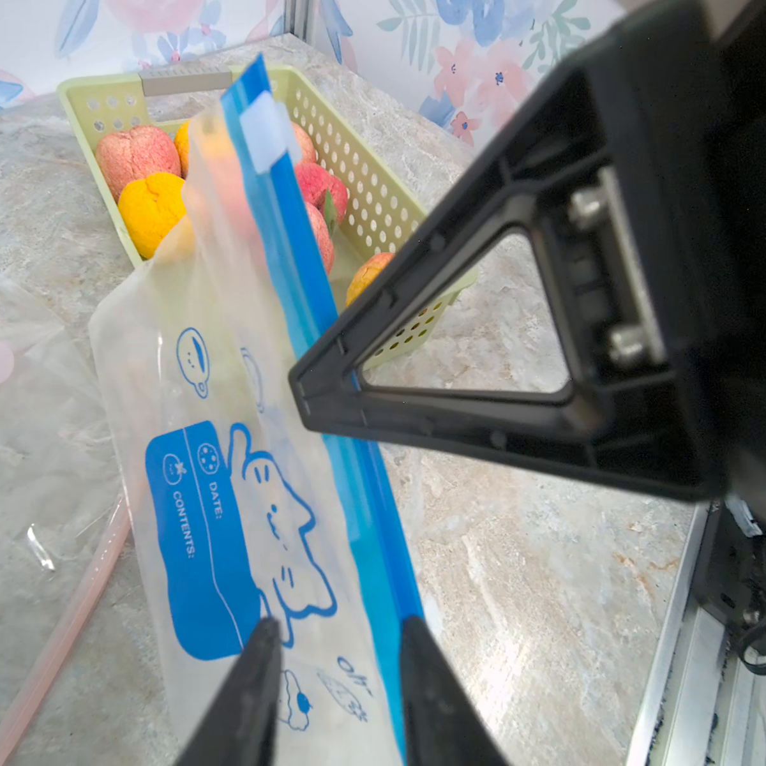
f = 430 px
How far do the arm's fingertips sit from the green basket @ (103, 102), in metres? A rough figure will do.

roughly 0.42 meters

